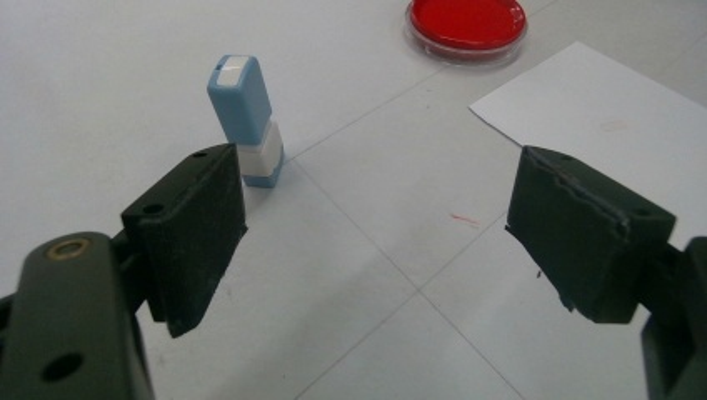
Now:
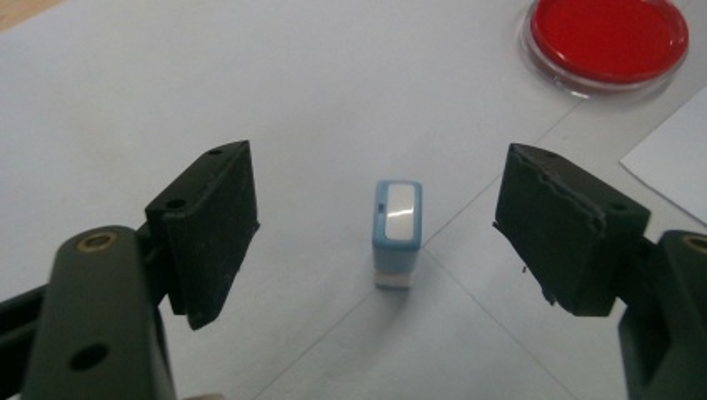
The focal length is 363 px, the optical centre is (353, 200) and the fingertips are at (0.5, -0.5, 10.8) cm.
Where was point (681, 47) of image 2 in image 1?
[521, 22]
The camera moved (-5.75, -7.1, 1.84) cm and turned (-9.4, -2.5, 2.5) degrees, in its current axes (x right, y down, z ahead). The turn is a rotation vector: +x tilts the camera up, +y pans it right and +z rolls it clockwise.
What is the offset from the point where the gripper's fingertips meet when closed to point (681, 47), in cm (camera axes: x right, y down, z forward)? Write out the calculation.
Same point in image 1: (521, 22)
Lens distortion: small
With the camera's turn undone = (521, 22) rotated by (9.4, 2.5, -2.5) degrees = (550, -73)
Parallax in x = 550 − 681 = -131 px
Pixels from centre = 550 − 353 = 197 px
Depth = (focal length × move right − pixels from centre × move ahead) / parallax = (363 × (-5.75) − 197 × 1.84) / (-131) = (-2087.25 − 362.48) / (-131) = -2449.73 / (-131) = 18.7 cm
Right of the camera = (x − centre x) × depth / focal length = (681 − 353) × 18.7 / 363 = 16.9 cm
Down from the camera = (y − centre y) × depth / focal length = (47 − 200) × 18.7 / 363 = -7.9 cm
From the fingertips = (right, down, depth) − fingertips = (16.9, -7.9, 18.7) − (0.5, -0.5, 10.8) = (16.4, -7.4, 7.9) cm
Between the fingers? no
